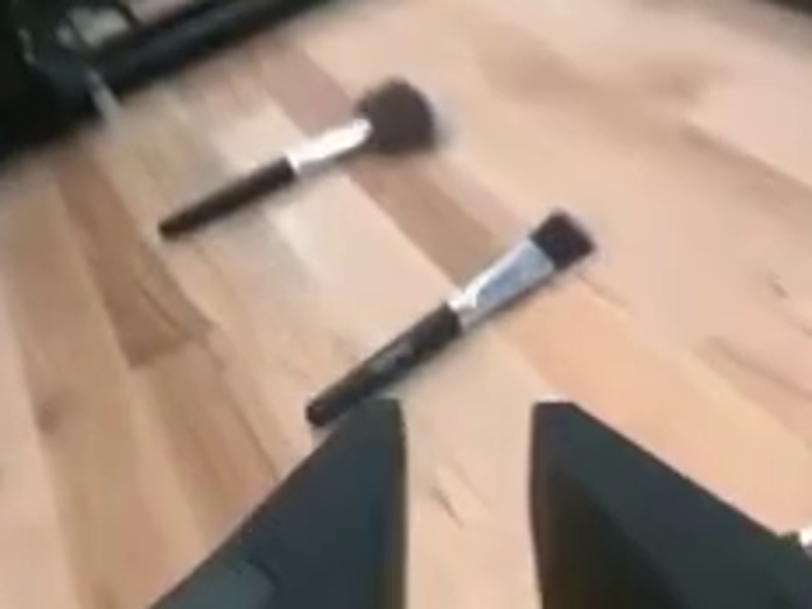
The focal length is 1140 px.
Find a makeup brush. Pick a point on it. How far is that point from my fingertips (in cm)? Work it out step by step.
Where the fingertips would meet: pixel (467, 436), depth ≈ 10.9 cm
Makeup brush: pixel (558, 243), depth ≈ 45.0 cm
Ahead = object depth − fingertip depth = 45.0 − 10.9 = 34.1 cm
Right of the fingertips ≈ 6.9 cm
Down from the fingertips ≈ -1.9 cm
Total distance = √(ahead² + right² + down²) = √(34.1² + 6.9² + (-1.9)²) = 34.8 cm
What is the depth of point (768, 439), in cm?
34.5
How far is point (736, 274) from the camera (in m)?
0.41
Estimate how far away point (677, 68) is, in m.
0.54
